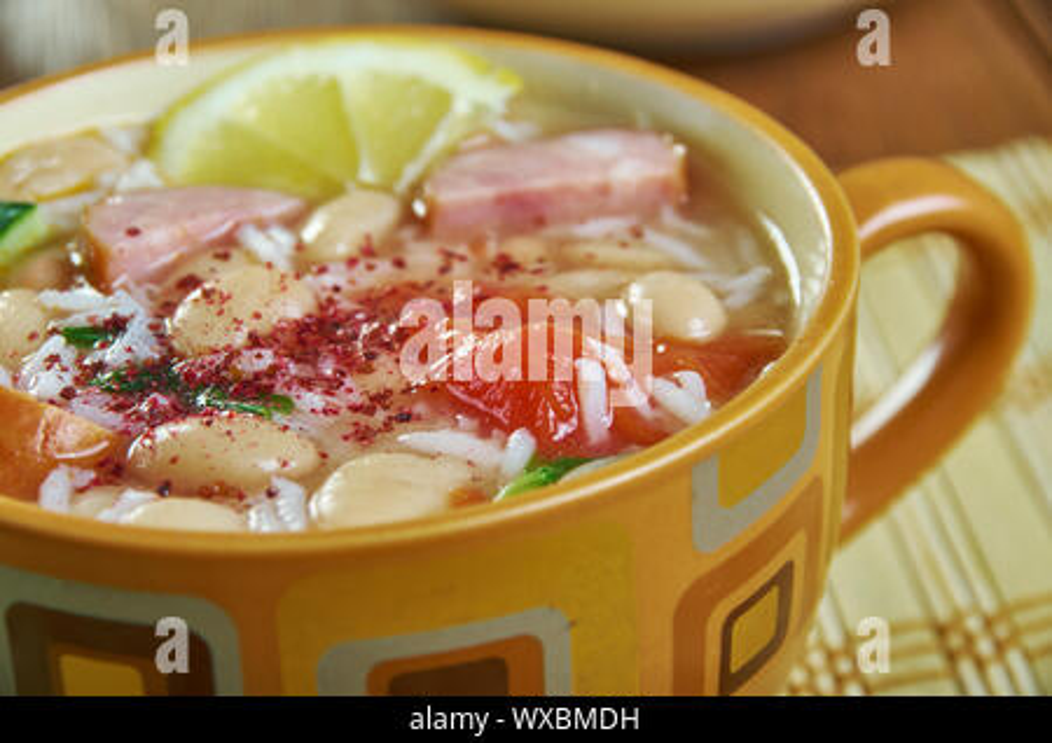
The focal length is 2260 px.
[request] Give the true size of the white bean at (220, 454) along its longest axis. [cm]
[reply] Roughly 1.9 centimetres at its longest.
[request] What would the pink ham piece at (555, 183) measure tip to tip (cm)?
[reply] close to 3.3 centimetres
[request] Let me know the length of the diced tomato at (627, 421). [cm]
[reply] Around 3.6 centimetres long.
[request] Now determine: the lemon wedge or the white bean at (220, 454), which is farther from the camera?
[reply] The lemon wedge, I'd say.
